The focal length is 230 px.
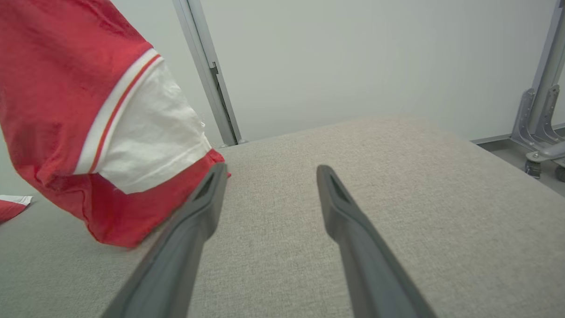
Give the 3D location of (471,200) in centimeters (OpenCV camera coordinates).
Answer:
(19.9, 4.4, 24.2)

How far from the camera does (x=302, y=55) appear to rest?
0.65 m

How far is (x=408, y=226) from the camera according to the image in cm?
22.8

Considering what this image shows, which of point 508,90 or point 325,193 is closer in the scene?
point 325,193

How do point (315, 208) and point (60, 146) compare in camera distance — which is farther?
point (315, 208)

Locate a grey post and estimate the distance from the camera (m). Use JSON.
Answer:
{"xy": [205, 72], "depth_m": 0.656}

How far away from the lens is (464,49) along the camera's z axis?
2.172 ft

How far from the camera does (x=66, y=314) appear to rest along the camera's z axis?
0.661 ft

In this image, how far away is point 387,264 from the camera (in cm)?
6.3

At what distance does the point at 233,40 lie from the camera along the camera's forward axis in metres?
0.62

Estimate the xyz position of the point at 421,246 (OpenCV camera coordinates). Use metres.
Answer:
(0.126, 0.080, 0.209)

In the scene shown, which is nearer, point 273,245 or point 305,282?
point 305,282

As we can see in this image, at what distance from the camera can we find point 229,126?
0.75 meters

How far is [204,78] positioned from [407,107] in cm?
64.2

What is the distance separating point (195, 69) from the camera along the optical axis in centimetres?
64.6

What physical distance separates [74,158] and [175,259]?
198 millimetres

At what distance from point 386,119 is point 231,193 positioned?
1.087 ft

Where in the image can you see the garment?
(70, 109)

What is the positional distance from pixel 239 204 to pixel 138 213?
0.12m
